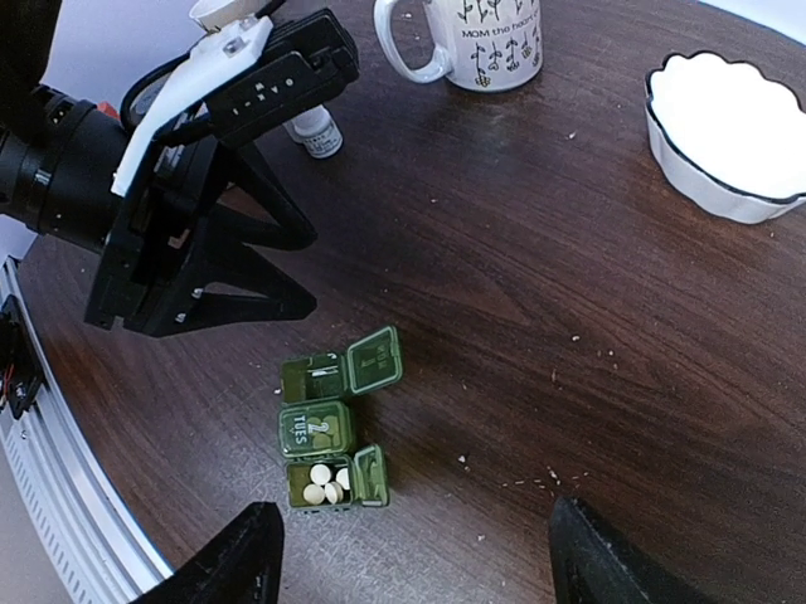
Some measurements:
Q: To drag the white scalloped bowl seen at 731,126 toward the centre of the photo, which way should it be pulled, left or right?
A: left
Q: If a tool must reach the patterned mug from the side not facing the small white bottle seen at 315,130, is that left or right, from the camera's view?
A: right
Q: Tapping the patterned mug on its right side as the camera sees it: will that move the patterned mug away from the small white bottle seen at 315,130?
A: no
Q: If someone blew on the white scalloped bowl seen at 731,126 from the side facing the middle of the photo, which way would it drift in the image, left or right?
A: right
